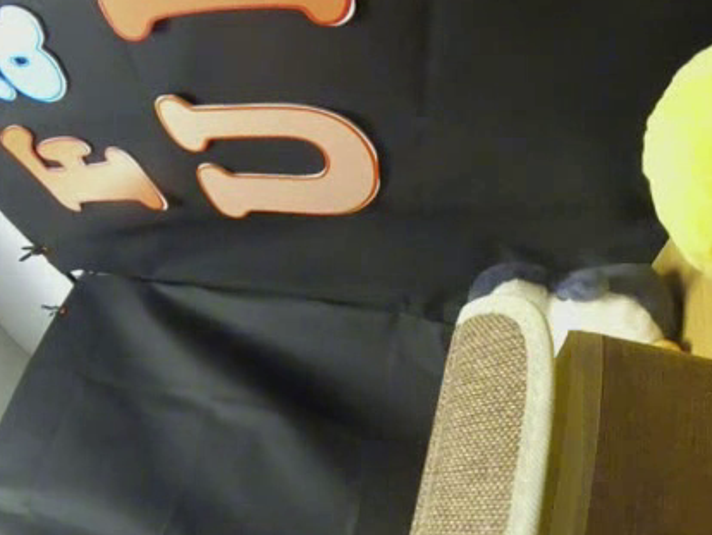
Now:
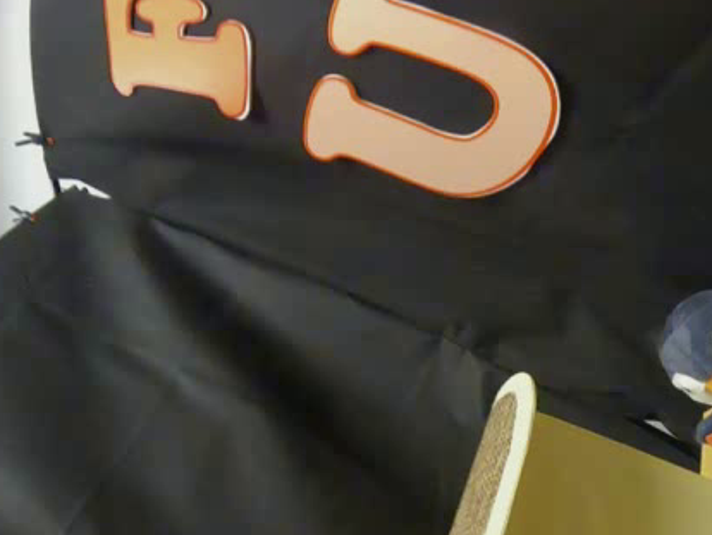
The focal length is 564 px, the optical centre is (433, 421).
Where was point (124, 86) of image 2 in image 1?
[73, 205]
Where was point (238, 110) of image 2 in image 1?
[160, 204]
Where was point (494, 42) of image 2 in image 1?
[285, 110]
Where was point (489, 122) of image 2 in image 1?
[327, 162]
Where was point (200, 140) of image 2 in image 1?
[150, 223]
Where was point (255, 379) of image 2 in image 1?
[268, 390]
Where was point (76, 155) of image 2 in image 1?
[71, 253]
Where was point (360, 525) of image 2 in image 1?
[373, 484]
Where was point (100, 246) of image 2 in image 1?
[121, 316]
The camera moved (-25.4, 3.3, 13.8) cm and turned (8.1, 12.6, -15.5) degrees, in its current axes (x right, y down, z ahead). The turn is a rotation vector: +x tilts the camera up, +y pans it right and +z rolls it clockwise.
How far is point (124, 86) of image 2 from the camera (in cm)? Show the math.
Same point in image 1: (73, 205)
Lens distortion: too large to triangulate
Estimated depth ≈ 64.7 cm
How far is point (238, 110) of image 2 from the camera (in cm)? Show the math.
Same point in image 1: (160, 204)
Lens distortion: too large to triangulate
Estimated depth ≈ 64.3 cm
